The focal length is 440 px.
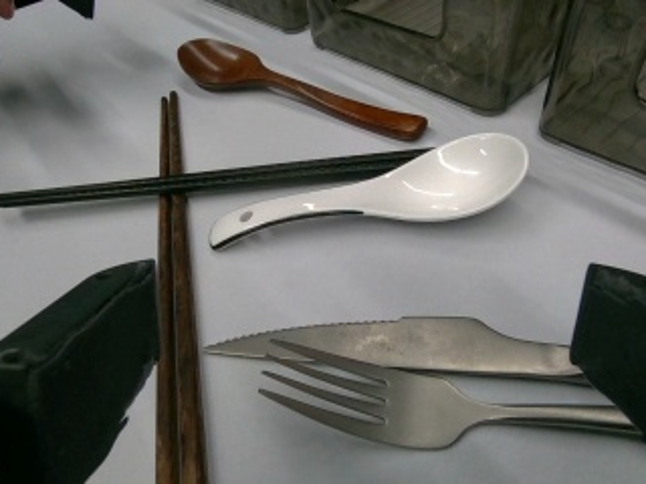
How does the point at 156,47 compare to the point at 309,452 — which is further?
the point at 156,47

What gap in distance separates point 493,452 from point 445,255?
73 mm

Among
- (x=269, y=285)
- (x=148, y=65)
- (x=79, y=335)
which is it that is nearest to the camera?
(x=79, y=335)

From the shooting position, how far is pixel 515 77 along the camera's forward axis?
21.3 cm

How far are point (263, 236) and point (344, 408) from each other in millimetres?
84

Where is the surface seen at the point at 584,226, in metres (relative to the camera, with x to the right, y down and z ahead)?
(0.102, -0.006, 0.170)

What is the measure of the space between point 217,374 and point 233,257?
0.053 metres

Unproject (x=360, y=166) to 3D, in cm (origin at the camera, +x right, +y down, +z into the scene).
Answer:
(1.8, -3.6, 20.7)

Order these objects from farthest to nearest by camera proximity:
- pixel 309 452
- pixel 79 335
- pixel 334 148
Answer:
pixel 334 148 → pixel 309 452 → pixel 79 335

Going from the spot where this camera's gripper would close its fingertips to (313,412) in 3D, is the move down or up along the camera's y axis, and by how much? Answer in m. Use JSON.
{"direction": "down", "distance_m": 0.047}

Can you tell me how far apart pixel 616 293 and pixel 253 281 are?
0.129 metres

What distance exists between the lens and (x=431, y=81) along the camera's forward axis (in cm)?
23.9

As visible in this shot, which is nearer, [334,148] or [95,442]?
[95,442]

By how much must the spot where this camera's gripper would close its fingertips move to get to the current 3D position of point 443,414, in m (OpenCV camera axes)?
(0.028, 0.045, 0.018)

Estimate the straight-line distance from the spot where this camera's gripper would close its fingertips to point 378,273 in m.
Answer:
0.059

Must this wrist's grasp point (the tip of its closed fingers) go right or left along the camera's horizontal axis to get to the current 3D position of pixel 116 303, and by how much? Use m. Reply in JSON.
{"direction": "left", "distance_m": 0.041}

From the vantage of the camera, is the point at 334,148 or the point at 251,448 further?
the point at 334,148

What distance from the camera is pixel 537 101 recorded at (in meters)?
0.224

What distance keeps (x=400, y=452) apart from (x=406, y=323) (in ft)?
0.139

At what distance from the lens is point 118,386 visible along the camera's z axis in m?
0.070

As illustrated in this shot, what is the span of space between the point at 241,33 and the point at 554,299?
0.296 metres

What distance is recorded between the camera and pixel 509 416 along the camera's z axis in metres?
0.127

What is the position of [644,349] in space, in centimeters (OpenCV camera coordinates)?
(5.2, 1.7, 7.0)

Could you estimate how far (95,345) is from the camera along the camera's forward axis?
0.209 feet

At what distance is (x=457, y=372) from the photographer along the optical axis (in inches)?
5.46

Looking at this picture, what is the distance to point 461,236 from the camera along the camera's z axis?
0.578 ft

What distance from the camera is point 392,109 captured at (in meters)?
0.240
